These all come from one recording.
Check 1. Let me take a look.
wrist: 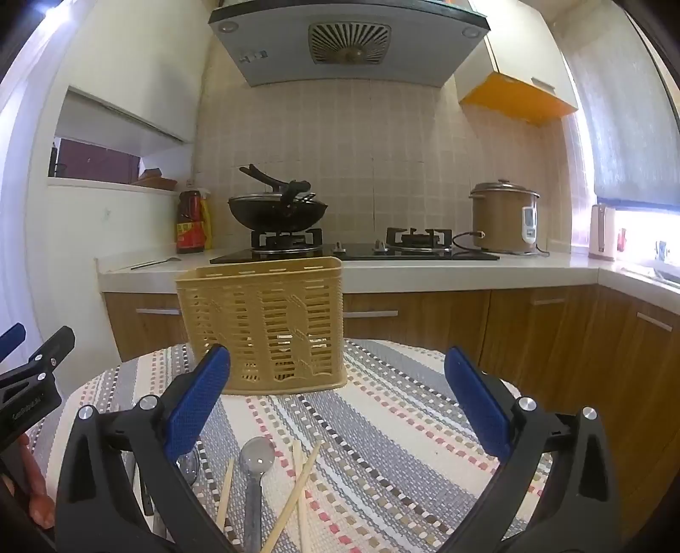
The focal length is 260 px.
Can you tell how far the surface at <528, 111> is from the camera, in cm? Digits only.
82.5
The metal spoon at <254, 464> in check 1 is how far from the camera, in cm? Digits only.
17.6
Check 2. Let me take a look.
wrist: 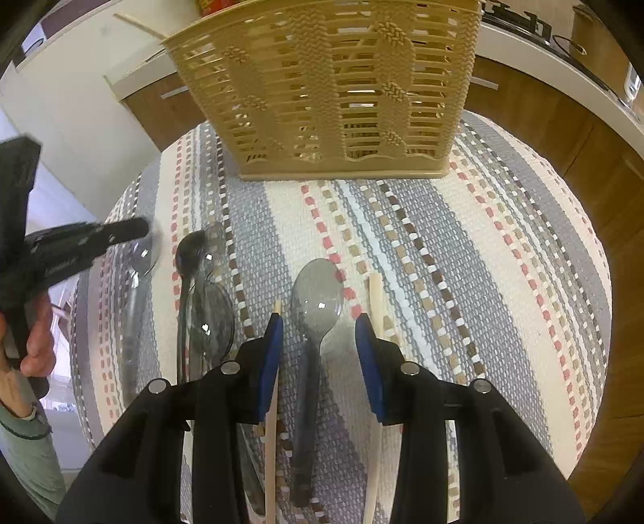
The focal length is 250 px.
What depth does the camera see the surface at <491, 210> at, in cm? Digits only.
15.5
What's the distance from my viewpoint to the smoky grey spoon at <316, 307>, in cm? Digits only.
15.2
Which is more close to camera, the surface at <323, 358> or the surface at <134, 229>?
surface at <323, 358>
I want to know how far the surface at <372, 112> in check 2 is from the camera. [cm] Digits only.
13.0
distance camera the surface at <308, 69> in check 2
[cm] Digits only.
10.6
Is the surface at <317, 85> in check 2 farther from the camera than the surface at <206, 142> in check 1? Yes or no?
No.
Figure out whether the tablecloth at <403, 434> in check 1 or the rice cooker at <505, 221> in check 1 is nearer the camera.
tablecloth
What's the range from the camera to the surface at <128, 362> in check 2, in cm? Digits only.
15.5
